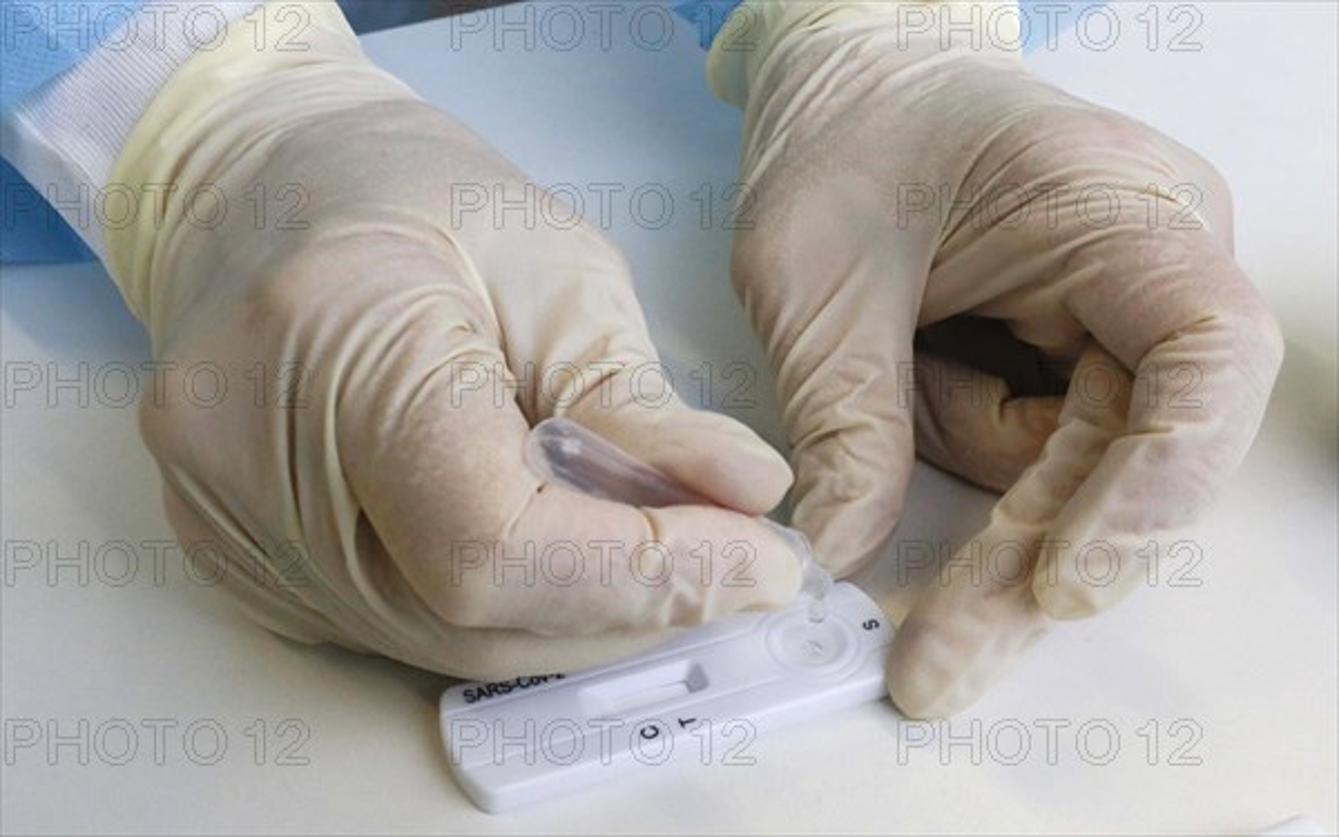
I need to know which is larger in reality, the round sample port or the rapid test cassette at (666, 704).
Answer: rapid test cassette
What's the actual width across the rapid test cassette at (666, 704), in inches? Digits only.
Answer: 0.7
